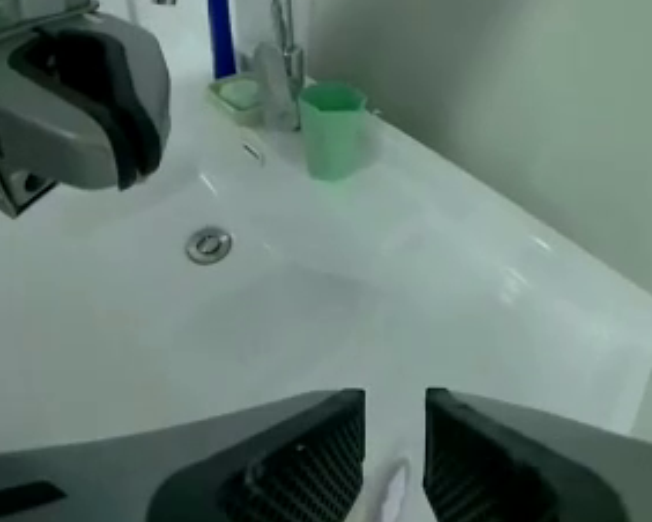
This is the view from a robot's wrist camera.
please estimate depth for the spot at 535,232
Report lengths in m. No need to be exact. 0.30 meters
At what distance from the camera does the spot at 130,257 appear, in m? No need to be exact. 0.49 meters
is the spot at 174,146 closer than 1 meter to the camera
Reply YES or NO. YES
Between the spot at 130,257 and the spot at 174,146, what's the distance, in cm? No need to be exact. 21 centimeters
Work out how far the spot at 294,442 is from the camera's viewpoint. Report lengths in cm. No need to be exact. 8 centimeters
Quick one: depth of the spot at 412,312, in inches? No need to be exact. 12 inches
